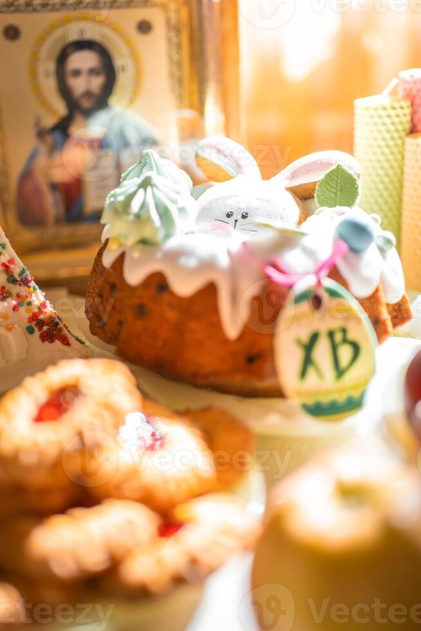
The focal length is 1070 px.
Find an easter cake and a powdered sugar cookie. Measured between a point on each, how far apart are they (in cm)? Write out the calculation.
Easter cake: pixel (233, 267), depth: about 58.9 cm
Powdered sugar cookie: pixel (153, 460), depth: about 53.8 cm
Offset across the image: about 10.8 cm
Depth offset = 58.9 - 53.8 = 5.1 cm
Straight-line distance = sqrt(offset across the image^2 + depth offset^2) = sqrt(10.8^2 + 5.1^2) = 11.9 cm
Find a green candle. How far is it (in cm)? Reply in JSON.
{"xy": [382, 154], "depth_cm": 83.7}
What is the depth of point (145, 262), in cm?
60.4
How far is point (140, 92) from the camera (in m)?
0.916
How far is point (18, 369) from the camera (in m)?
0.644
